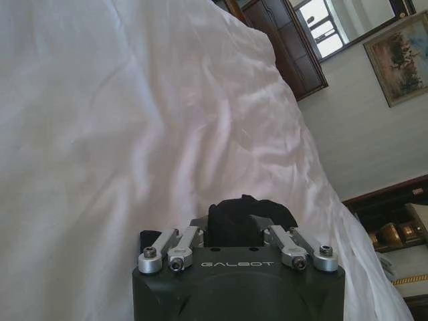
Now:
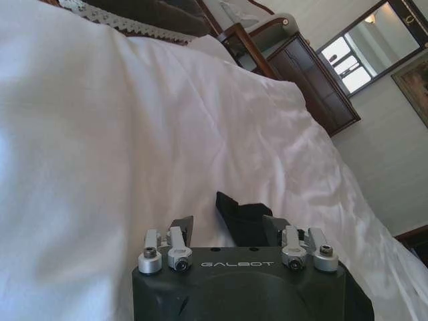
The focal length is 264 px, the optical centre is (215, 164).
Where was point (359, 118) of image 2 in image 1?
[327, 85]
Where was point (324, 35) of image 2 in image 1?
out of view
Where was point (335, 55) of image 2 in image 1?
[312, 17]
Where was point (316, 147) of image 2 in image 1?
[278, 103]
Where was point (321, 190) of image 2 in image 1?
[276, 148]
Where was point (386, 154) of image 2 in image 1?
[347, 123]
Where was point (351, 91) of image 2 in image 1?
[323, 57]
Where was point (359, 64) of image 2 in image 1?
[334, 31]
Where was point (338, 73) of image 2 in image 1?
[314, 37]
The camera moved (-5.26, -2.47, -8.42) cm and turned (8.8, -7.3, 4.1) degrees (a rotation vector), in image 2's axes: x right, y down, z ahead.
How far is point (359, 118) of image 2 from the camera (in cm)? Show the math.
In image 1: (327, 85)
Lens distortion: small
With the camera's turn undone = (327, 85) rotated by (-8.8, 7.3, -4.1) degrees = (359, 115)
Shift in y = 115 - 118 = -3 px, too small to triangulate
Depth ≈ 276.1 cm
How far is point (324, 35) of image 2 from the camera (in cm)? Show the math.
In image 1: out of view, so can't triangulate
Depth ≈ 307.1 cm
